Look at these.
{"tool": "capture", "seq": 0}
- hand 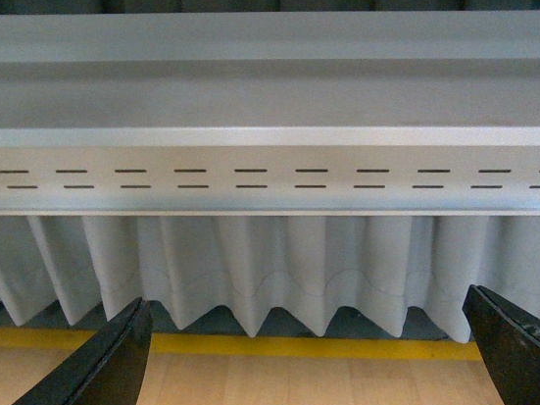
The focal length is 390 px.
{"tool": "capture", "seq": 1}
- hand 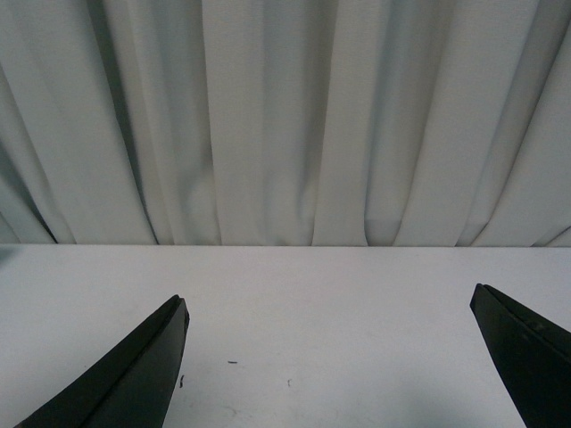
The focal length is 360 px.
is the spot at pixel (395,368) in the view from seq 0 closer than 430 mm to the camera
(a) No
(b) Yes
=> a
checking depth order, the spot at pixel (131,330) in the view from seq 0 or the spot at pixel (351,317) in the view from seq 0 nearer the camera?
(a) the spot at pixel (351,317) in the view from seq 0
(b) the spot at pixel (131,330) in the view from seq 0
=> b
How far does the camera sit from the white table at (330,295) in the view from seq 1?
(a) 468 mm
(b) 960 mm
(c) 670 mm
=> a
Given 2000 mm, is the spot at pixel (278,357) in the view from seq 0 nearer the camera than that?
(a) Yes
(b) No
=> a
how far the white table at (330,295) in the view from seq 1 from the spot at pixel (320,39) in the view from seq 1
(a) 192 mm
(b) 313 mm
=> b
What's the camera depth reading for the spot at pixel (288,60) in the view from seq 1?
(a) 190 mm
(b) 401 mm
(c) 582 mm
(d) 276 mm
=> b
